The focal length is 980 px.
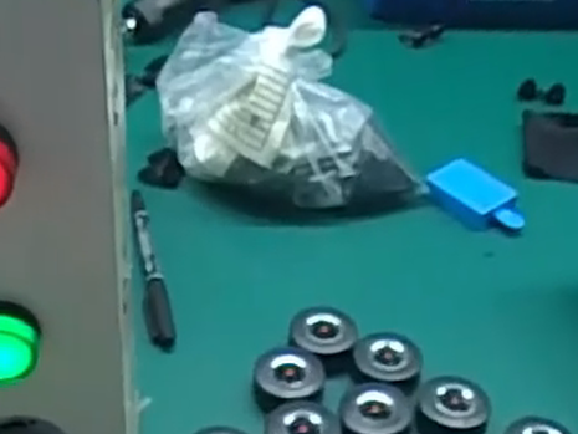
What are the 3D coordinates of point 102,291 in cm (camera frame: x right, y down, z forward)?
(-6.5, 2.6, 34.2)

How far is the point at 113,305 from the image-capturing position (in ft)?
1.140

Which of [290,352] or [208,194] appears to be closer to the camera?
[290,352]

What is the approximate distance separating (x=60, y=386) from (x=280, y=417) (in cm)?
15.7

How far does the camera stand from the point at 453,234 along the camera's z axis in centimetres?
64.5

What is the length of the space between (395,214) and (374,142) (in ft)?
0.172

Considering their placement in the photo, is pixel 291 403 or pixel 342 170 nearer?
pixel 291 403

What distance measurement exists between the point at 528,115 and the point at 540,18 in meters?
0.172

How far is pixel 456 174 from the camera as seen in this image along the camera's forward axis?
26.17 inches

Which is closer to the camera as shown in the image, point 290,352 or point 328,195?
point 290,352

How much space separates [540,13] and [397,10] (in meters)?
0.126

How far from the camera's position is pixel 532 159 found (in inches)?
27.79

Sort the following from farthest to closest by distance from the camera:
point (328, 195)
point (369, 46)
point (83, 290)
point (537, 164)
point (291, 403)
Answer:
point (369, 46) > point (537, 164) > point (328, 195) > point (291, 403) > point (83, 290)

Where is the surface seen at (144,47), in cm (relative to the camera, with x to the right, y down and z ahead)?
(-11.4, -13.3, 77.4)

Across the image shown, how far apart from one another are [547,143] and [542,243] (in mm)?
115

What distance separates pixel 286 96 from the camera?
0.617 metres

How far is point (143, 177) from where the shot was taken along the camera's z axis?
2.138 feet

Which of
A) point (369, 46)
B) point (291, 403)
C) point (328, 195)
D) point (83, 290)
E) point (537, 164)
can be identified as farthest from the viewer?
point (369, 46)

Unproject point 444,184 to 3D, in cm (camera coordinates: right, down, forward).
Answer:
(10.3, -2.1, 65.3)

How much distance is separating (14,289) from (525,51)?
0.603 metres

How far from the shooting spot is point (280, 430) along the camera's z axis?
483mm

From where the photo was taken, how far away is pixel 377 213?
25.68 inches

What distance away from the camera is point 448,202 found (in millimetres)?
648
